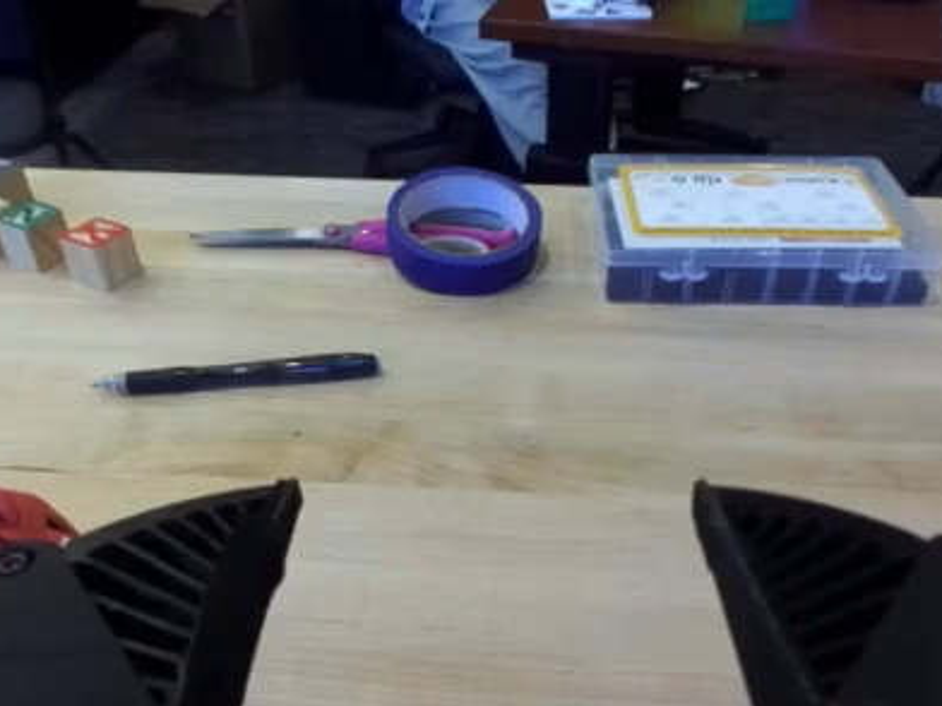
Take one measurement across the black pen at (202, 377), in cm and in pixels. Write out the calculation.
Actual span ~ 14.6 cm
Endpoints: (94, 386), (377, 364)
Apparent span = sqrt((377 - 94)**2 + (386 - 364)**2) = 284 px
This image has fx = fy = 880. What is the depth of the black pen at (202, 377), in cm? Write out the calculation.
Distance = focal length * actual span / apparent span = 880 * 14.6 / 284 = 45.2 cm
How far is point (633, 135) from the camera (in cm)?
262.0
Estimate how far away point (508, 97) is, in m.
2.13
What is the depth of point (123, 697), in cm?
11.6
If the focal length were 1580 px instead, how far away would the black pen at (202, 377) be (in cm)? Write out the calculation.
Distance = focal length * actual span / apparent span = 1580 * 14.6 / 284 = 81.2 cm
